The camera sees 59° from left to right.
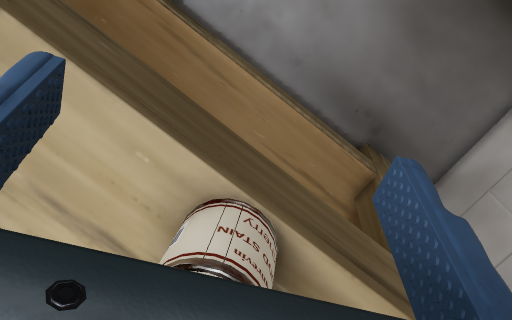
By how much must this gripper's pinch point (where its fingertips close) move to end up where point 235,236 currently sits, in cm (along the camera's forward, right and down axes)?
(17.3, -0.7, 6.3)

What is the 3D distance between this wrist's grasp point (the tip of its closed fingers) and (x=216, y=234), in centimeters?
18.2

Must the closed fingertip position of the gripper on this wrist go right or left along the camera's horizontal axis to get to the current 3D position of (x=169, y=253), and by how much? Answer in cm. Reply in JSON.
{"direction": "left", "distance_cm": 5.3}

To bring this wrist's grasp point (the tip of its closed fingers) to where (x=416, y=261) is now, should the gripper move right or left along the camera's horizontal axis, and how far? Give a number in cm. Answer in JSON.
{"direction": "right", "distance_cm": 5.2}

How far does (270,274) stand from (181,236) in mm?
71

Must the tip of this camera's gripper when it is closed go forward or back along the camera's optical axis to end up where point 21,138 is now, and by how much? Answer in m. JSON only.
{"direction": "back", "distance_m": 0.036}

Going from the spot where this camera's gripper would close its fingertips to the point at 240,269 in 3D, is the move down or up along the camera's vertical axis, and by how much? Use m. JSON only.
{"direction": "down", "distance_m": 0.079}

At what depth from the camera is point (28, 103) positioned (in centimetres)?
11.6

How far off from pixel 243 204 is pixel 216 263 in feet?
0.315

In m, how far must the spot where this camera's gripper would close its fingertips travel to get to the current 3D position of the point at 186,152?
0.227

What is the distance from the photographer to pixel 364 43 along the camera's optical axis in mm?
1160

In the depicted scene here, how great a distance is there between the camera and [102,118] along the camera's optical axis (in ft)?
1.223

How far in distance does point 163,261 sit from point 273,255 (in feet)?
0.304

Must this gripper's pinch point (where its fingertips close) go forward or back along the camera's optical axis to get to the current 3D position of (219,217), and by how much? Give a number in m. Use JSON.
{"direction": "forward", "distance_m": 0.196}

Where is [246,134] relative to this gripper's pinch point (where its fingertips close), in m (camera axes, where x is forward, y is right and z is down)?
(0.857, -0.014, -0.048)

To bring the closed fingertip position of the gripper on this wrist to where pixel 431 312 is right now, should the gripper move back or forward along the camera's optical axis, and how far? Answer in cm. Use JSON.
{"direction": "back", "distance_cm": 3.7}

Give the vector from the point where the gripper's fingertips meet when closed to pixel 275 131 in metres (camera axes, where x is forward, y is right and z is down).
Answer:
(0.847, 0.051, -0.054)

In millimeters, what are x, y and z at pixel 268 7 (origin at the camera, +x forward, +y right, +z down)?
(1159, 32, -389)

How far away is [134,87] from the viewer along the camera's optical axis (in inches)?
16.06

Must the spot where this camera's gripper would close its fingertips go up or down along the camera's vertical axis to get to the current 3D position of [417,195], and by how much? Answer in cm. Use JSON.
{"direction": "down", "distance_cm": 1.9}
